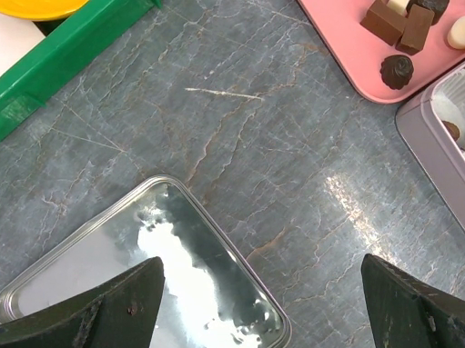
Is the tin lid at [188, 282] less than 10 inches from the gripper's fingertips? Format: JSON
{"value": true}
